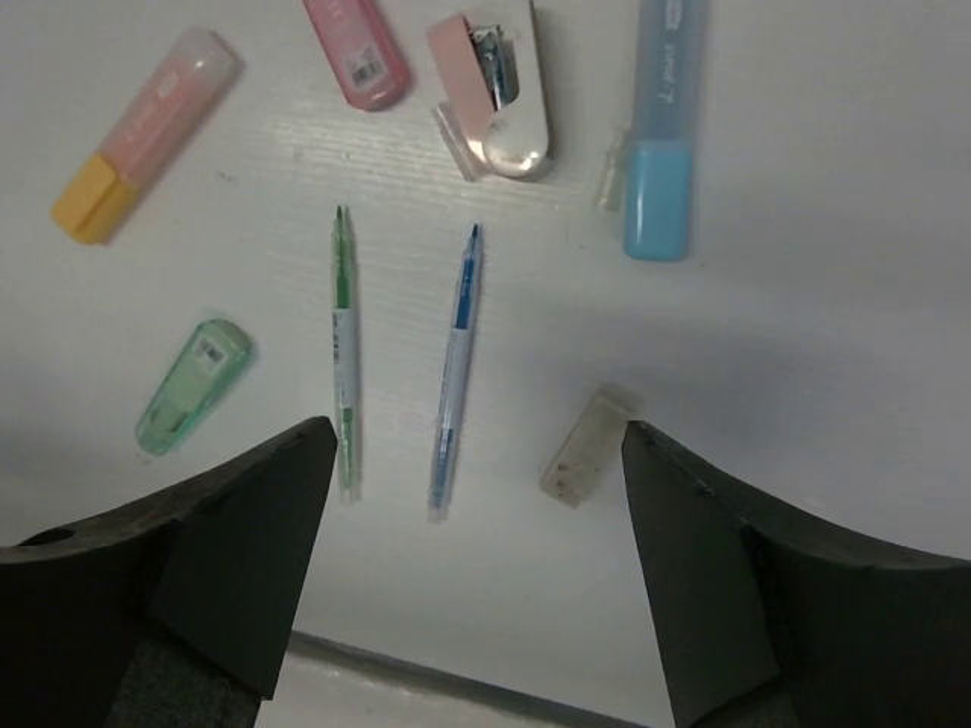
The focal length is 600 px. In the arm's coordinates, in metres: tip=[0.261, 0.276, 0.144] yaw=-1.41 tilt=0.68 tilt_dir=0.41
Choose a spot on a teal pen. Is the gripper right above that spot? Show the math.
Teal pen: at (345, 281)
Going straight down, the gripper lands at: (542, 344)
Offset right in the picture ≈ -0.091 m
Offset up in the picture ≈ 0.027 m
Picture right, in the arm's axes = (cos(yaw), sin(yaw)) = (cos(-1.41), sin(-1.41)) = (0.160, -0.987)
Picture up, in the arm's axes = (-sin(yaw), cos(yaw)) = (0.987, 0.160)
Move = offset right × picture right + offset up × picture up = -0.091 × (0.160, -0.987) + 0.027 × (0.987, 0.160) = (0.012, 0.094) m
New position = tip + move = (0.261, 0.276) + (0.012, 0.094) = (0.273, 0.370) m
Distance to move = √(0.012² + 0.094²) = 0.095 m
Lined up (within 0.02 m)? 0.095 ≥ 0.02, so no
